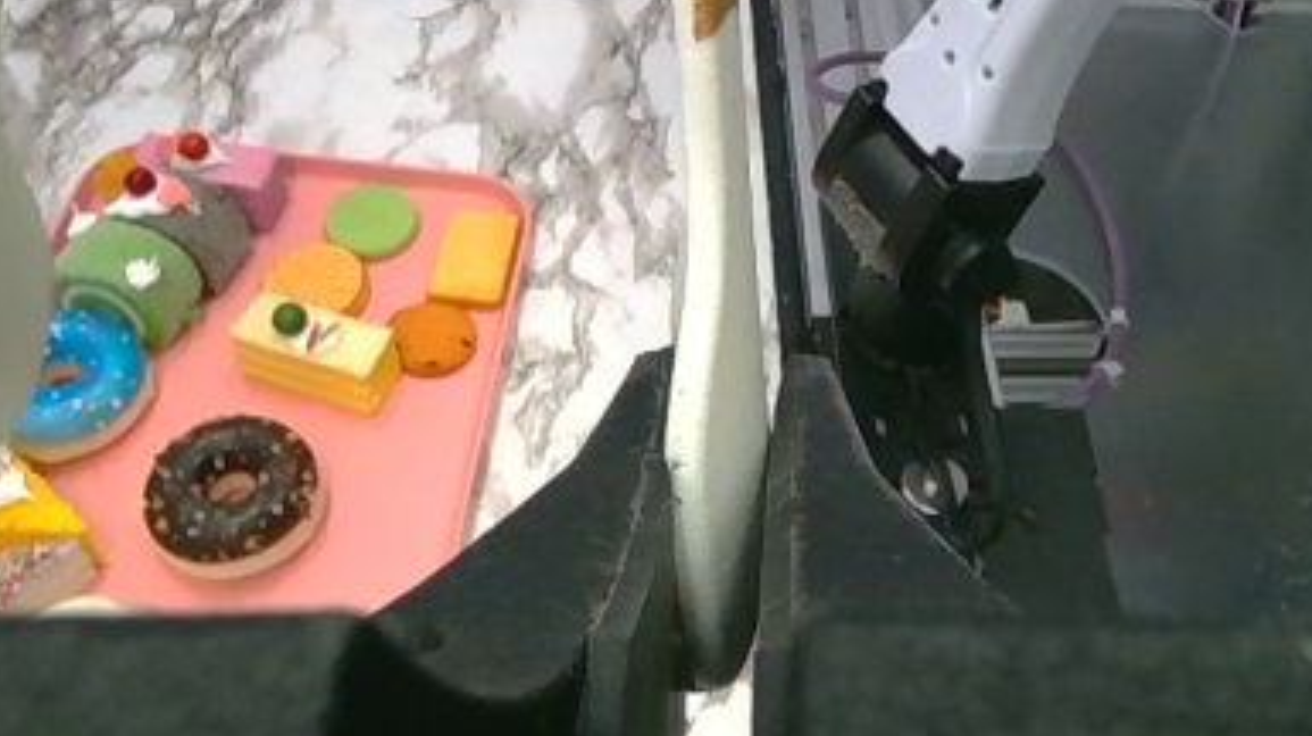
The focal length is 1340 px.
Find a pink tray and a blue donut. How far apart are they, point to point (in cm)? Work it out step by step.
Pink tray: pixel (400, 471), depth ~ 57.6 cm
Blue donut: pixel (97, 379), depth ~ 55.8 cm
Offset across the image ~ 13.0 cm
Depth offset = 57.6 - 55.8 = 1.8 cm
Straight-line distance = sqrt(offset across the image**2 + depth offset**2) = sqrt(13.0**2 + 1.8**2) = 13.1 cm
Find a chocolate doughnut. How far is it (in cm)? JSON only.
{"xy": [233, 506], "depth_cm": 53.0}
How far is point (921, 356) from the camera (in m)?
0.618
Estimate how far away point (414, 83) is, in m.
0.738
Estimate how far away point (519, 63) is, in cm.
75.9
